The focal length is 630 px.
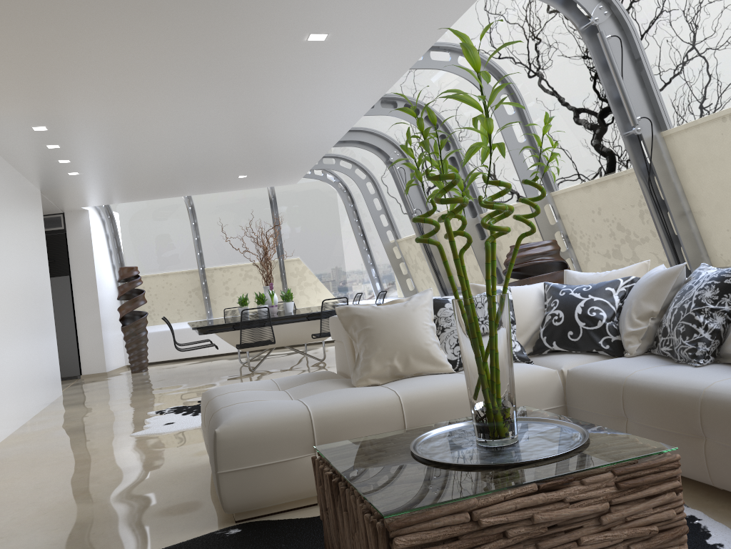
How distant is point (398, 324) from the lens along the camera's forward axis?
142 inches

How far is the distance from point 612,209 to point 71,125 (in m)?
5.16

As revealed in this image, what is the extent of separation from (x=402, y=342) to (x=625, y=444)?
165cm

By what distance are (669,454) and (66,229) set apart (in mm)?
11058

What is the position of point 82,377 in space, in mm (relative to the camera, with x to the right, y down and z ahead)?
(-4914, 1791, 10991)

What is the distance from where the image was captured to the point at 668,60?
181 inches

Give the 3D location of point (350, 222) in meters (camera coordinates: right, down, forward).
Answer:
(-0.29, -0.99, 12.14)

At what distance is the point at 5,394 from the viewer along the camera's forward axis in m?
6.09

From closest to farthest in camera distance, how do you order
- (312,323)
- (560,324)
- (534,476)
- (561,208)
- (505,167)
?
1. (534,476)
2. (560,324)
3. (561,208)
4. (505,167)
5. (312,323)

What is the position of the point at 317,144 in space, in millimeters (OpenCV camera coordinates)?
(-622, -1673, 8174)

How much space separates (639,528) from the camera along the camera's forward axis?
186 centimetres

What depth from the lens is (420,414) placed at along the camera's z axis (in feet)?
10.3

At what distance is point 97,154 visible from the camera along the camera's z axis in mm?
7371

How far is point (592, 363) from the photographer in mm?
3319

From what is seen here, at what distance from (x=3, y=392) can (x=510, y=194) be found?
18.4ft

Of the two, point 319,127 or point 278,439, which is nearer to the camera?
point 278,439

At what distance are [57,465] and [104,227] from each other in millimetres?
7967

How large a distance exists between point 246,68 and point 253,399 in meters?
2.97

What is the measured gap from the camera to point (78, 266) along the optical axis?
11.0 m

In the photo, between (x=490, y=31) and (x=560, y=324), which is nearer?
(x=560, y=324)

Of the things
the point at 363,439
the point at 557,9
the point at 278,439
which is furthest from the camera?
the point at 557,9

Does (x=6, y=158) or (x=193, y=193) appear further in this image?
(x=193, y=193)

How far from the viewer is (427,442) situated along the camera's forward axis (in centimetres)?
235
